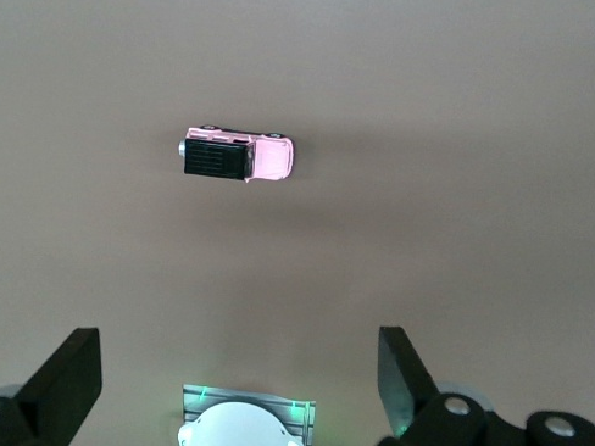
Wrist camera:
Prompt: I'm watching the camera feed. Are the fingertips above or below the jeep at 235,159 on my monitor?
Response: below

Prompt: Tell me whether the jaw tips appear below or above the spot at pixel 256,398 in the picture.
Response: above

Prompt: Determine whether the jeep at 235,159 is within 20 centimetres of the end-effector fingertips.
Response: no

